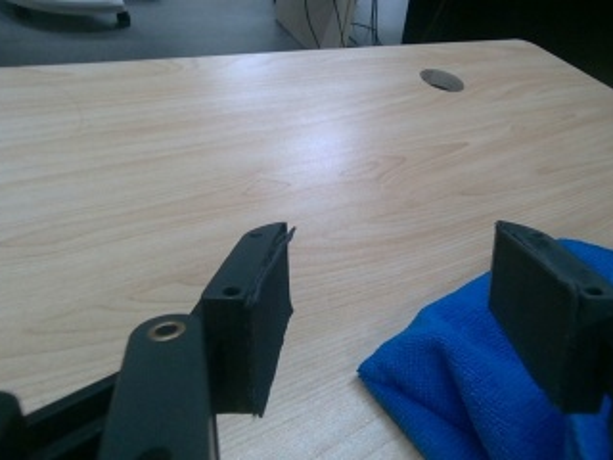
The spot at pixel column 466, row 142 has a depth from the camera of 34.7 cm.
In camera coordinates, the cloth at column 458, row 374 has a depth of 16.3 cm.
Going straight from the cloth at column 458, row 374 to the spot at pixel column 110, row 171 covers 22.7 cm.
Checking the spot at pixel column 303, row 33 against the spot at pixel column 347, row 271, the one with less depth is the spot at pixel column 347, row 271.
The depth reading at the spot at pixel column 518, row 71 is 48.5 cm.
